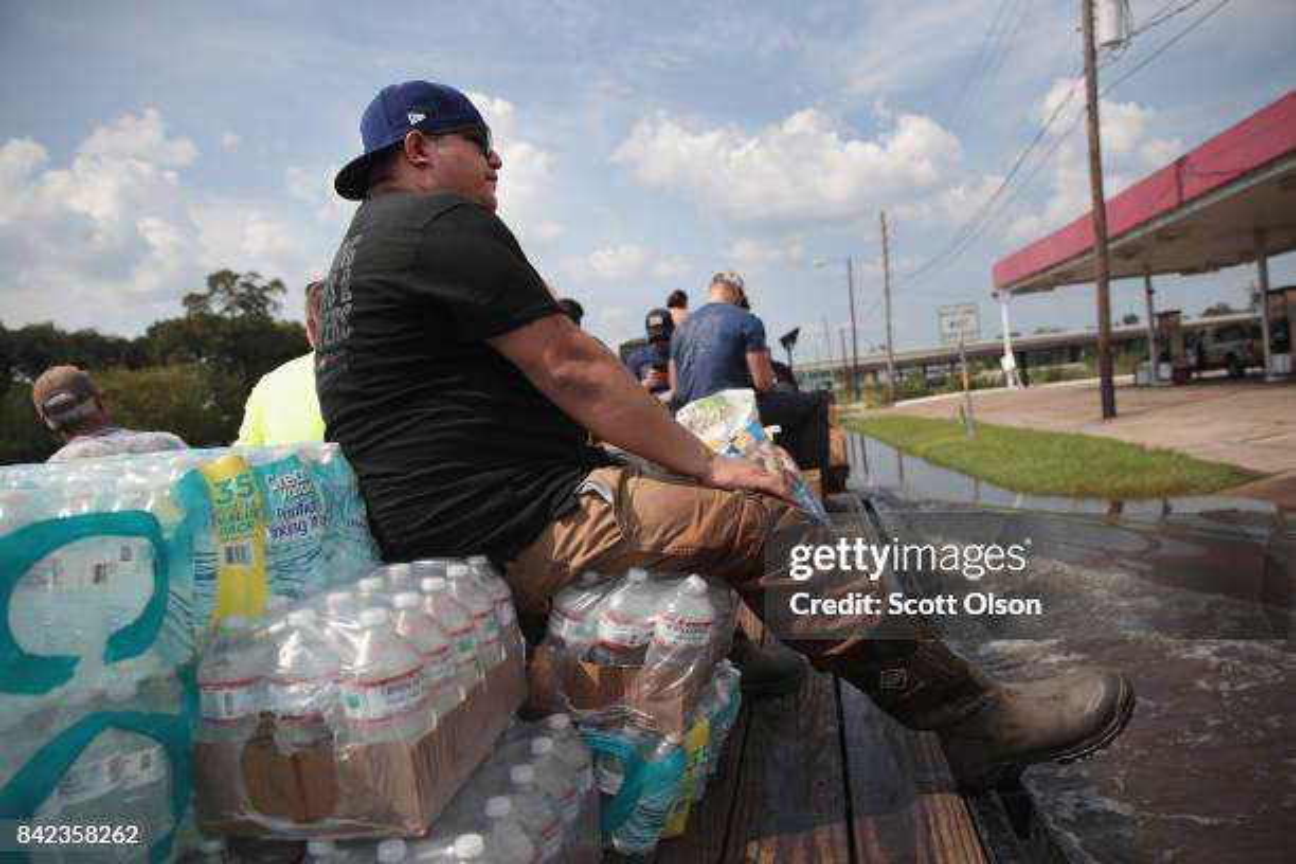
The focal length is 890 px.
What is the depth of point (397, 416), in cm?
123.5
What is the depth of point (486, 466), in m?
1.229
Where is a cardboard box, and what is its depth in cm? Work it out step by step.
Location: (352, 776)
Edge pixels: (200, 818), (522, 699)
Size in the image = sqrt((522 - 200)^2 + (818 - 699)^2) = 343 px
Actual size ≈ 36.5 cm
Distance from the camera = focal length * actual size / size in the image = 890 * 36.5 / 343 = 94.7 cm
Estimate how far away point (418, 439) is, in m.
1.219
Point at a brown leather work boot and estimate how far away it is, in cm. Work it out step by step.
Location: (994, 710)
Edge pixels: (843, 676), (1119, 733)
Size in the image = sqrt((1119 - 843)^2 + (733 - 676)^2) = 282 px
Actual size ≈ 41.2 cm
Distance from the camera = focal length * actual size / size in the image = 890 * 41.2 / 282 = 130.0 cm
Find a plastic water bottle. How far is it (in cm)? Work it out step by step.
Location: (303, 682)
Edge pixels: (299, 748), (306, 610)
Size in the image = sqrt((306 - 299)^2 + (748 - 610)^2) = 138 px
Actual size ≈ 14.6 cm
Distance from the camera = focal length * actual size / size in the image = 890 * 14.6 / 138 = 94.2 cm
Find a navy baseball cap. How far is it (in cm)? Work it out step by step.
Location: (401, 121)
Edge pixels: (333, 181), (456, 90)
Size in the image = sqrt((456 - 333)^2 + (181 - 90)^2) = 153 px
Actual size ≈ 23.1 cm
Distance from the camera = focal length * actual size / size in the image = 890 * 23.1 / 153 = 134.4 cm
